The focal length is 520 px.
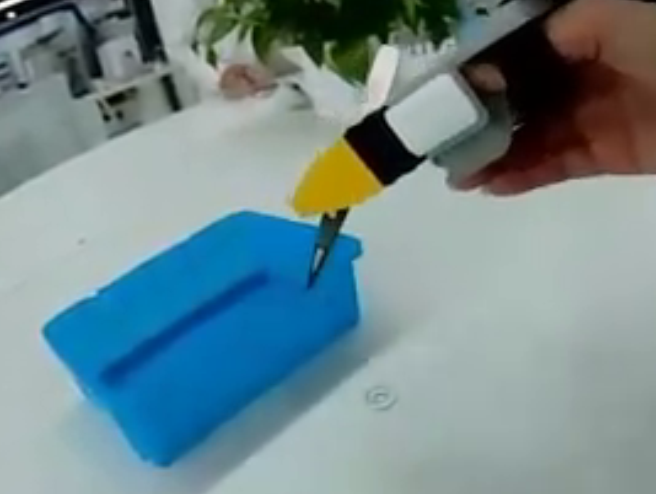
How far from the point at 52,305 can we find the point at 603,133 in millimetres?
443

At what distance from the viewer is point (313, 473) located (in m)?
0.225

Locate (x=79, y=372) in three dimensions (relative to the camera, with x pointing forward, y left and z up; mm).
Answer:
(242, 129, -61)

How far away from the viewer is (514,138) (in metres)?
0.208

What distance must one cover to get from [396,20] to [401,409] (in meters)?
0.595

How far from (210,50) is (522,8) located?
2.082ft

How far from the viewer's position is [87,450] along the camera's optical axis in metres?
0.258

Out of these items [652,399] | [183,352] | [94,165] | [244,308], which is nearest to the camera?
[652,399]

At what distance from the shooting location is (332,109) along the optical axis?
81.1 cm

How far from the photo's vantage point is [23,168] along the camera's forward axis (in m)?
1.462

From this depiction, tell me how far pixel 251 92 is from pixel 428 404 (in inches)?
39.38

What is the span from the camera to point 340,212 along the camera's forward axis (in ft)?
0.751

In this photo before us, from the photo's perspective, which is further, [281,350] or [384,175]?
[281,350]

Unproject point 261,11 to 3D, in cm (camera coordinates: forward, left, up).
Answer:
(69.6, 8.5, 34.8)

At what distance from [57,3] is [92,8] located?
34.7 cm

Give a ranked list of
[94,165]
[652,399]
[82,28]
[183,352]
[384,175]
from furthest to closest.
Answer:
[82,28] > [94,165] > [183,352] > [652,399] > [384,175]

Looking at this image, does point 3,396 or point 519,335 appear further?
point 3,396

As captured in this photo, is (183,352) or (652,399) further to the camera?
(183,352)

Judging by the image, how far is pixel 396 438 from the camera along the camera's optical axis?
23.6 centimetres

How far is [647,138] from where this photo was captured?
17.9 centimetres

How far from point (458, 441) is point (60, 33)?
17.141ft

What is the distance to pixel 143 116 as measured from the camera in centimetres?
350.6

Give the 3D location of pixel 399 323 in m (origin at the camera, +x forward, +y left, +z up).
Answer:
(0.317, -0.044, -0.046)
